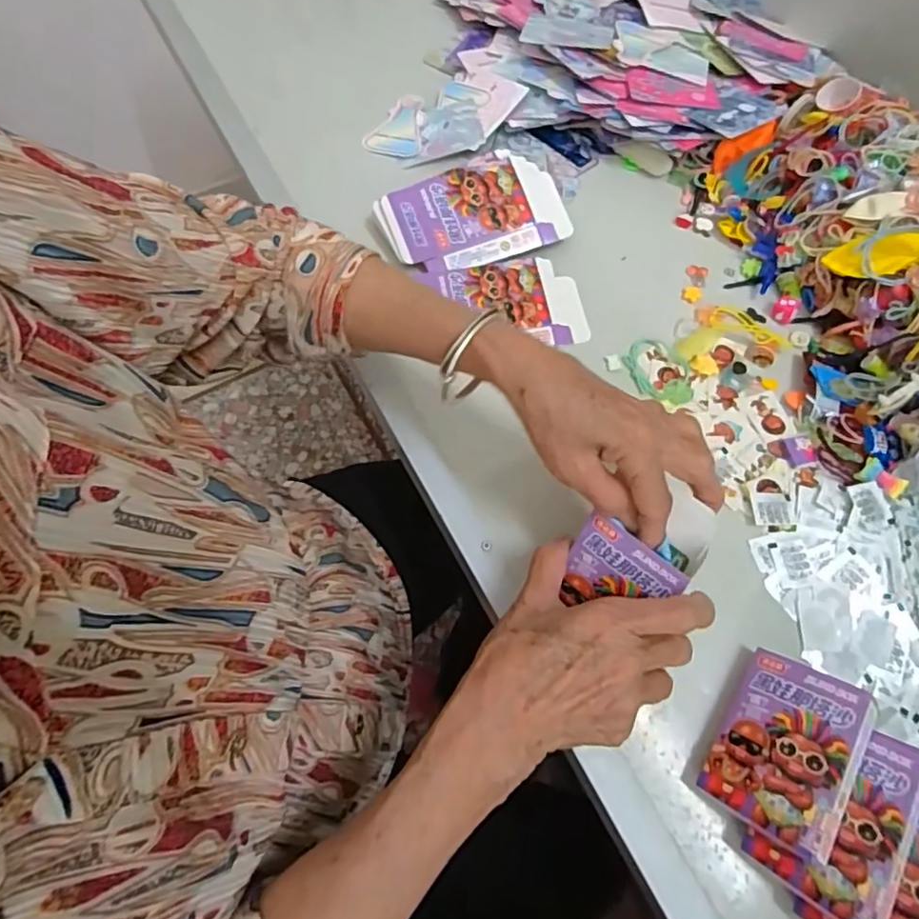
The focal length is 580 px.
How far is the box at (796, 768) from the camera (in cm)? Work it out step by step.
Opposite edges: (843, 681), (772, 842)
Physical span ≈ 10.0 cm
Span in the image = √((843 - 772)² + (842 - 681)²) = 176 px
Distance from the camera = focal length × physical span / span in the image = 580 × 10.0 / 176 = 33.0 cm
